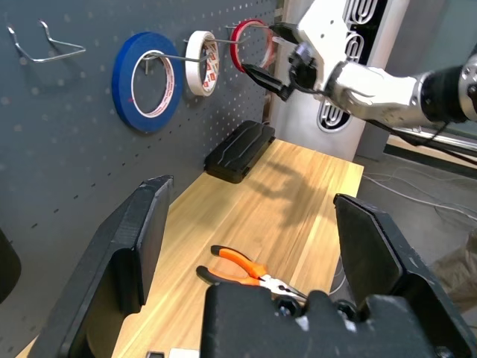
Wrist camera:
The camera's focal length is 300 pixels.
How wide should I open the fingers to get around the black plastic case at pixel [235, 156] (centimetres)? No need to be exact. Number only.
8
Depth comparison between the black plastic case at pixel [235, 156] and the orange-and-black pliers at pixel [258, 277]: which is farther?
black plastic case
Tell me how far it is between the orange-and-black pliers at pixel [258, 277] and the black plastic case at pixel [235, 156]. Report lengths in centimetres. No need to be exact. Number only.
25
